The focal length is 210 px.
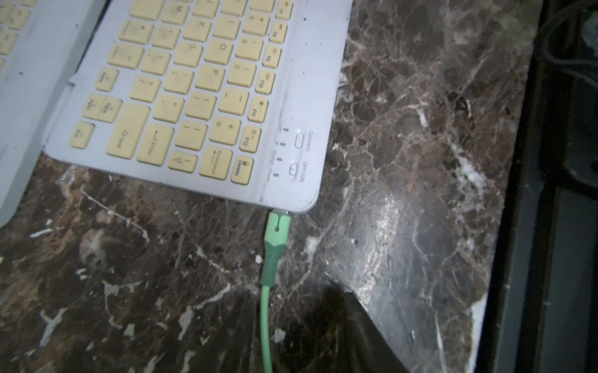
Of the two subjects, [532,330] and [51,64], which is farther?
[51,64]

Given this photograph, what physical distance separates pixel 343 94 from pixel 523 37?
124mm

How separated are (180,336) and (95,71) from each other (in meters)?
0.144

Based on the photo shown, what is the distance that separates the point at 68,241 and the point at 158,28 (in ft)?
0.398

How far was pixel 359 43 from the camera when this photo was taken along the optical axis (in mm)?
131

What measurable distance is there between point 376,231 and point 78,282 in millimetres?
147

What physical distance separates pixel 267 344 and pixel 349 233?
0.061 metres

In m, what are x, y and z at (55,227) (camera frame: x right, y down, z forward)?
(-0.122, 0.020, 0.105)

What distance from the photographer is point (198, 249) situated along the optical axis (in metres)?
0.104

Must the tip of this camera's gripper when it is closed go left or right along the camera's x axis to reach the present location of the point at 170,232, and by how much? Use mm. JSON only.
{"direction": "left", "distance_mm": 63}

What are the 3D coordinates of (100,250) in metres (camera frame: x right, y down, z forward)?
(-0.097, 0.030, 0.103)

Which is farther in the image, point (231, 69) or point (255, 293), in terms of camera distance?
point (231, 69)

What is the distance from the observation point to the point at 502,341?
0.314 feet

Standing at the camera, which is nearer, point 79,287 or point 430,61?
point 79,287

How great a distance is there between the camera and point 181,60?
0.401ft

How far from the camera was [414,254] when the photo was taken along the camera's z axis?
105mm

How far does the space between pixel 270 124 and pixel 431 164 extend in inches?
3.57

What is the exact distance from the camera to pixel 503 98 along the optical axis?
4.90 inches

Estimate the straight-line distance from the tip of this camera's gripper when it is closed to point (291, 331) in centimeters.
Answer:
1.3

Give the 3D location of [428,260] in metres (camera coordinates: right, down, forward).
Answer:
(0.066, 0.035, 0.104)

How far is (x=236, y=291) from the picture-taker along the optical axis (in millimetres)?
100

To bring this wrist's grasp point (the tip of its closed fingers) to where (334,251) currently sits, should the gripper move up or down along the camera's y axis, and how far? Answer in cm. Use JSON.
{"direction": "up", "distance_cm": 2.0}

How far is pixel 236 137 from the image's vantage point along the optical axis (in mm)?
113

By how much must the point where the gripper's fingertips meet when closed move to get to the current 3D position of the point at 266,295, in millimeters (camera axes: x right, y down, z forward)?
(-14, -3, 1)

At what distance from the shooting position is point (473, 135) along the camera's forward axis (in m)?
0.119
